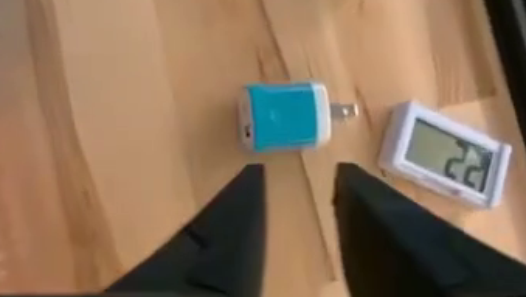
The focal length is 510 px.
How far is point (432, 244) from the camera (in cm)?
7.0
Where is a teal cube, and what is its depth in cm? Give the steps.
Pixel: (286, 115)
Edge pixels: (296, 83), (298, 148)
Size in the image = √((298 − 296)² + (148 − 83)²) = 65 px
Physical size ≈ 2.8 cm
Depth = focal length × physical size ÷ size in the image = 510 × 2.8 ÷ 65 = 22.0 cm
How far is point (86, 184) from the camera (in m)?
0.22
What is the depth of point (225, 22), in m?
0.25
